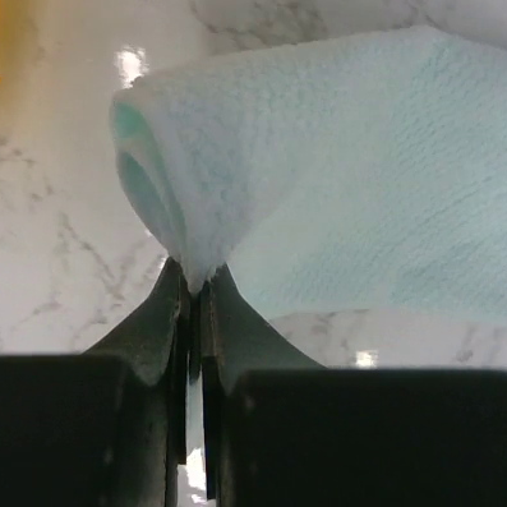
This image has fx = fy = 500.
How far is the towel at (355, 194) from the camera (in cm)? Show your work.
True size ≈ 12.7 cm
Endpoints: (350, 308), (363, 35)
Apparent size = sqrt((363 - 350)^2 + (308 - 35)^2) = 273 px
Depth = focal length * true size / apparent size = 500 * 12.7 / 273 = 23.3 cm
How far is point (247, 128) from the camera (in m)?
0.160
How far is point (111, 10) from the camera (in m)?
0.212
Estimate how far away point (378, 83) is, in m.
0.203
